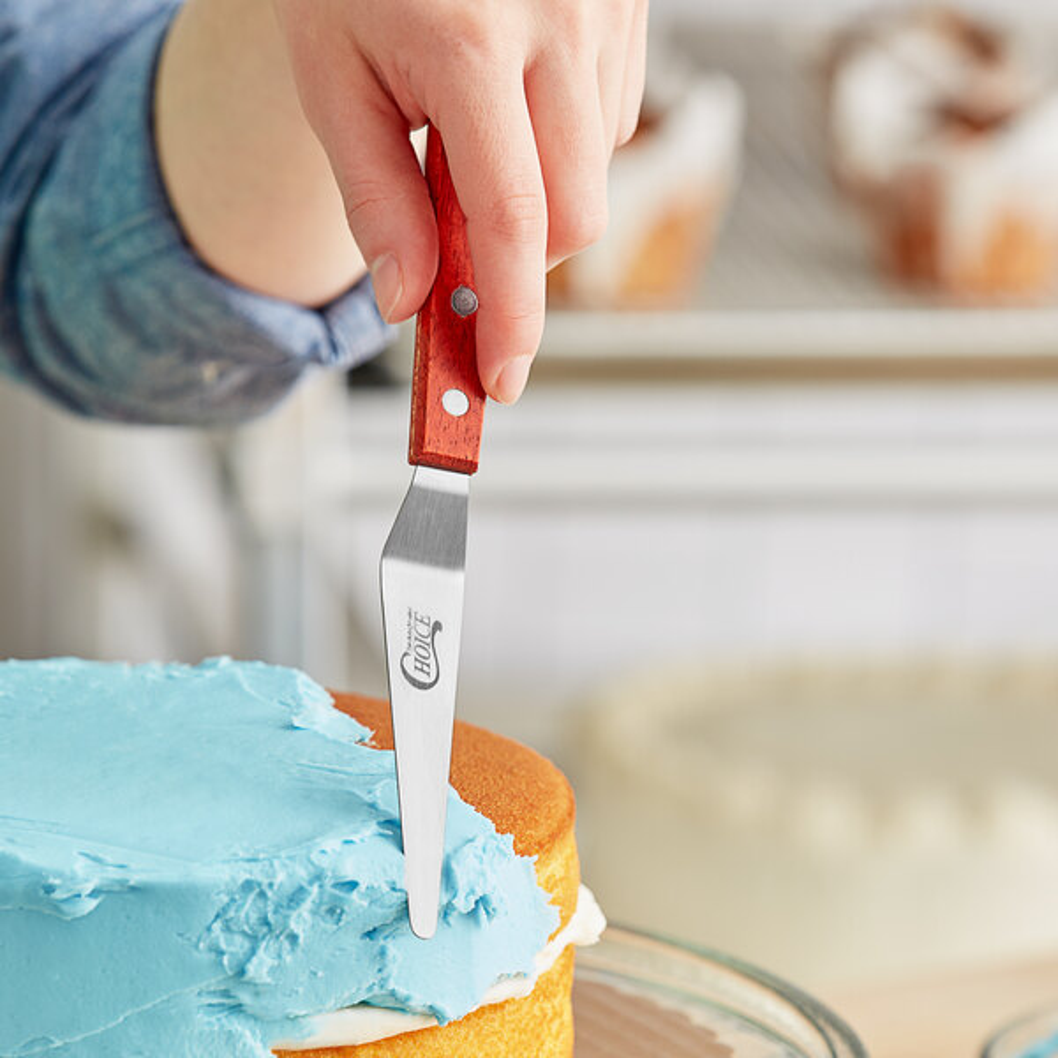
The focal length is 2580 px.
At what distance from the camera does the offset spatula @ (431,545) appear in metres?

Roughly 0.593 meters

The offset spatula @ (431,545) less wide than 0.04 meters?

Yes

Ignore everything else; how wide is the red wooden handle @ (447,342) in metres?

Roughly 0.014 meters

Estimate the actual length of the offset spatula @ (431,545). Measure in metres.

Roughly 0.184 meters

